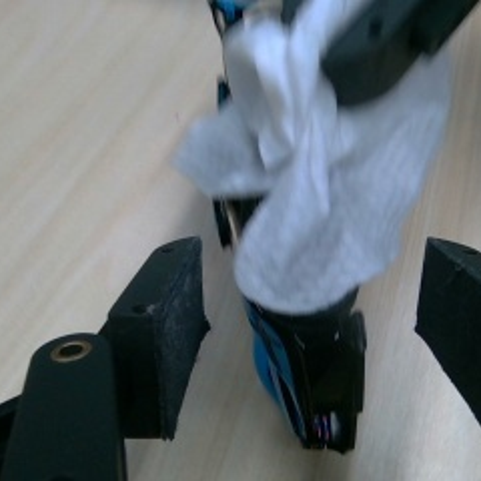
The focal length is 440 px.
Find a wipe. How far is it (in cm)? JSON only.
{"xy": [335, 161], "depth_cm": 9.7}
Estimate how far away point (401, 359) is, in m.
0.151
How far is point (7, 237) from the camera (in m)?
0.176
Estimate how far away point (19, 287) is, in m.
0.165
